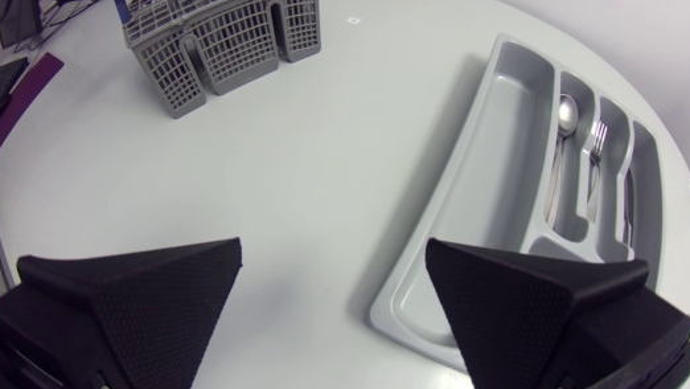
point column 114, row 105 camera distance: 33.1 cm
which farther point column 374, row 54 vs point column 194, row 184: Point column 374, row 54
camera-to-point column 513, row 64 distance: 31.7 cm
foreground pick, point column 266, row 98 vs point column 430, row 192: Point column 430, row 192
